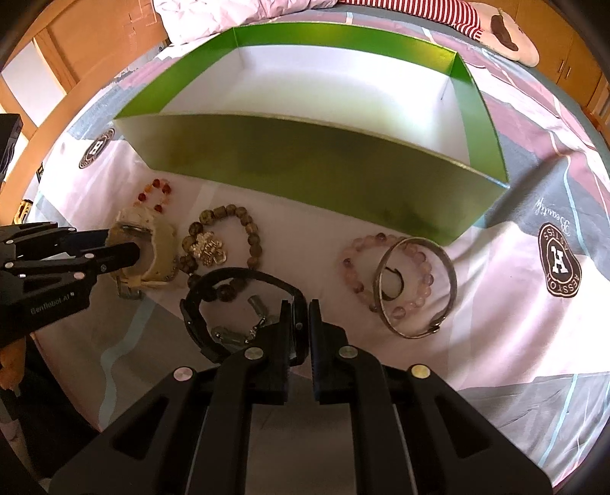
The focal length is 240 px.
1. If you stretched a string from the point at (324, 241) straight to the point at (410, 223), how long would it be?
The segment joining the point at (324, 241) and the point at (410, 223) has a length of 2.2 inches.
2. I'm trying to figure out if the point at (290, 149) or the point at (438, 262) is closer to the camera. Which?
For the point at (290, 149) versus the point at (438, 262), closer to the camera is the point at (290, 149).
3. Depth-wise, the point at (324, 241) or the point at (473, 172): which comes first?
Out of the point at (324, 241) and the point at (473, 172), closest to the camera is the point at (473, 172).
4. Of the point at (410, 223) and the point at (315, 336), which one is farther from the camera?
Looking at the point at (315, 336) and the point at (410, 223), the one further back is the point at (410, 223).
